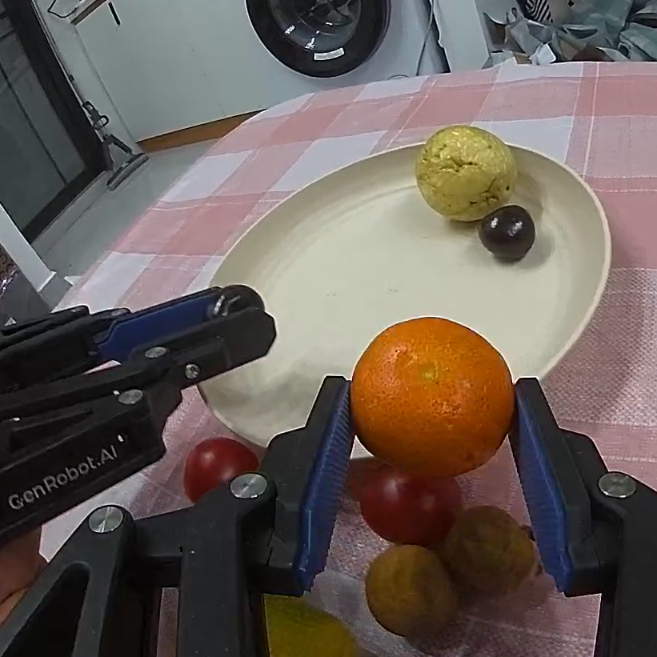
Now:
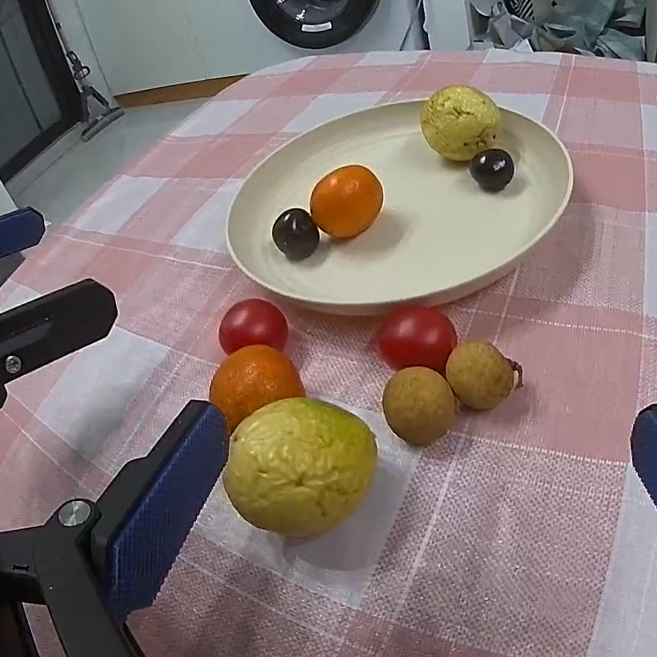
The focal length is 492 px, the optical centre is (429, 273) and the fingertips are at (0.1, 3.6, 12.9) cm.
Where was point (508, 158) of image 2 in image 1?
[526, 217]
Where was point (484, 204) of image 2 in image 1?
[500, 281]
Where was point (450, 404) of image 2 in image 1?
[449, 594]
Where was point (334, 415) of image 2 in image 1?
[299, 625]
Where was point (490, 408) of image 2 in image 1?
[507, 589]
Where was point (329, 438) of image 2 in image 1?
out of view
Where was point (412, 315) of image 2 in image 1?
[402, 475]
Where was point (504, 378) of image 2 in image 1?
[520, 559]
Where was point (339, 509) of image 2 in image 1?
out of view
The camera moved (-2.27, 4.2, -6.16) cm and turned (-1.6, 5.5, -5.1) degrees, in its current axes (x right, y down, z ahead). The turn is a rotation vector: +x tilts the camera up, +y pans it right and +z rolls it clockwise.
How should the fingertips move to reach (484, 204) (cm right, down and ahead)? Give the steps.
Match in image 1: (500, 281)
Lens distortion: small
With the camera's turn undone = (500, 281) rotated by (1.6, -5.5, 5.1) degrees = (452, 271)
Shift in y = 271 - 204 = 67 px
Pixels from centre = 271 - 273 = -2 px
Depth = (focal length * move down - pixels from centre * move ahead) / shift = (492 * 4.2 - (-2) * (-6.16)) / 67 = (2066.4 - 12.32) / 67 = 2054.08 / 67 = 30.7 cm
Right of the camera = (x - centre x) * depth / focal length = (484 - 429) * 30.7 / 492 = 3.4 cm
Down from the camera = (y - centre y) * depth / focal length = (204 - 273) * 30.7 / 492 = -4.3 cm
Offset = (right, down, depth) - fingertips = (3.4, -4.3, 30.7) - (0.1, 3.6, 12.9) = (3.3, -7.9, 17.8) cm
If I closed now, would that point be between the fingertips? no
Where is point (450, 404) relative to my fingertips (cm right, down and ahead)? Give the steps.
Match in image 1: (449, 594)
Lens distortion: too large to triangulate
Depth ≈ 18.7 cm
Right of the camera = (x - centre x) * depth / focal length = (450 - 429) * 18.7 / 492 = 0.8 cm
Down from the camera = (y - centre y) * depth / focal length = (404 - 273) * 18.7 / 492 = 5.0 cm
Offset = (right, down, depth) - fingertips = (0.8, 5.0, 18.7) - (0.1, 3.6, 12.9) = (0.7, 1.4, 5.8) cm
If I closed now, would that point be between the fingertips? no
